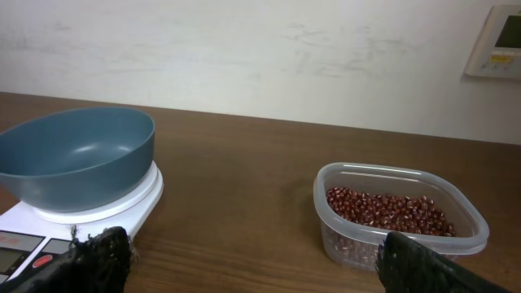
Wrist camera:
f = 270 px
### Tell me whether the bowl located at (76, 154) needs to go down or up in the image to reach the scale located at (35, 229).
down

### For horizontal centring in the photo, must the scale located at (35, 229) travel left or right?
right

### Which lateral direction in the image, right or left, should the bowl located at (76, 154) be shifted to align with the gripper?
right

